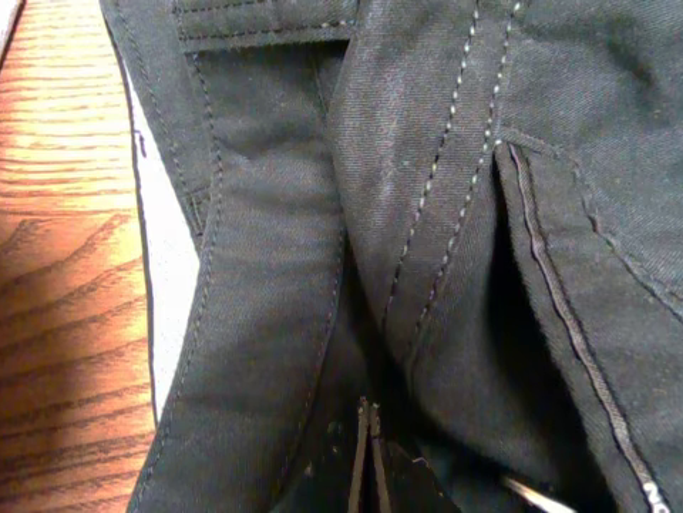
Operator: How far is the spot at pixel [47, 118] from me, looking through this camera in cm? Answer in JSON.
Robot: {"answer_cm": 17.2}
Operator: Find the real distance, not the image one, between the spot at pixel [37, 173] and the spot at pixel [30, 405]. In cm, please. Answer in JSON.
Robot: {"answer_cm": 7.8}
Operator: What's the distance to the spot at pixel [30, 405] from the camera position in cm? Answer in JSON.
Robot: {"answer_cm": 14.8}
Operator: From the camera, how far is the spot at pixel [63, 188] in cm? Answer in JSON.
Robot: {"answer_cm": 16.5}
Operator: Find the real distance, not the image one, between the spot at pixel [174, 197] and the spot at pixel [56, 178]. In cm, please. Answer in JSON.
Robot: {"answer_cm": 4.6}
Operator: The spot at pixel [37, 173] — depth in cm? Answer in JSON.
Robot: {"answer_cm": 16.8}
Operator: What's the spatial distance between the spot at pixel [47, 118] and the spot at pixel [124, 294] in cm? Answer in JSON.
Robot: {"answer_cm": 7.4}
